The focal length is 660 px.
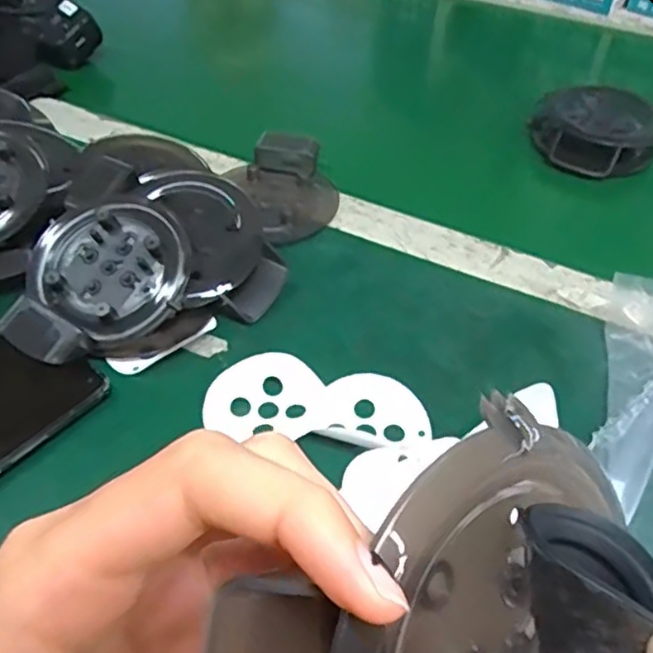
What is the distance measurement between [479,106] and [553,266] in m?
0.509

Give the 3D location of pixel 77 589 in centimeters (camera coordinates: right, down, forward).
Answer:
(-4.4, 4.6, 11.3)

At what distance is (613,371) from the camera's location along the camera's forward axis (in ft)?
1.151

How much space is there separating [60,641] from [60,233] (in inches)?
11.35

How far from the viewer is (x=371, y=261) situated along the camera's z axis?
409mm

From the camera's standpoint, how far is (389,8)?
2.664ft

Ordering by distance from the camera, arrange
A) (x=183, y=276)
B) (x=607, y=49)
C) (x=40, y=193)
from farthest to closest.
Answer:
(x=607, y=49), (x=40, y=193), (x=183, y=276)

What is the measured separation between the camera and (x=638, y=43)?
2.282 feet

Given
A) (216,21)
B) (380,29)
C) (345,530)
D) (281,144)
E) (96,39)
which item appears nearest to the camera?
(345,530)

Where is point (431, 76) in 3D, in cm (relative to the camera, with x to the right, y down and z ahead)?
(13.5, -32.1, 85.8)

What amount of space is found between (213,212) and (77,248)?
79 millimetres

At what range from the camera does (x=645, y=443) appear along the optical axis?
11.31 inches

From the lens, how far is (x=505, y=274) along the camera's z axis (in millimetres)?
403

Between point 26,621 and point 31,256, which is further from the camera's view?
point 31,256

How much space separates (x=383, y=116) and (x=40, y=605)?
930 millimetres

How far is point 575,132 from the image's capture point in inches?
19.52

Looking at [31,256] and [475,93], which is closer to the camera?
[31,256]

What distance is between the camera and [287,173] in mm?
466

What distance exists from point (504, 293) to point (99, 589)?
0.320 m

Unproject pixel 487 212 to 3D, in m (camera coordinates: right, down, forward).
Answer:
(0.224, -0.159, 0.930)

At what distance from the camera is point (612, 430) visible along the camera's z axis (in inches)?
11.76

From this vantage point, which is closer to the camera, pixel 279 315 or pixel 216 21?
pixel 279 315

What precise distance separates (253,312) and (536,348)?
0.515ft
